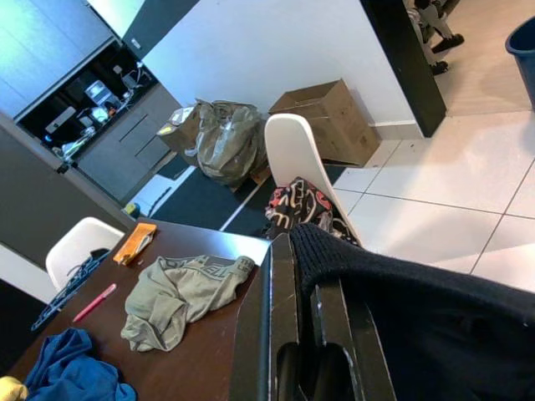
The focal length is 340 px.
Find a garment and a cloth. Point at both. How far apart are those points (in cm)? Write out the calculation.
Garment: at (298, 204), depth ~ 78.1 cm
Cloth: at (175, 291), depth ~ 54.8 cm
Difference across the image ~ 25.4 cm
Depth difference = 78.1 - 54.8 = 23.3 cm
Distance = sqrt(difference across the image**2 + depth difference**2) = sqrt(25.4**2 + 23.3**2) = 34.5 cm
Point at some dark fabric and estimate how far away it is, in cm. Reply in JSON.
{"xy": [457, 332], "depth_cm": 8.6}
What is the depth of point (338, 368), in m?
0.062
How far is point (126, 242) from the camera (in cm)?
96.7
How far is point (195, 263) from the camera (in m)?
0.595
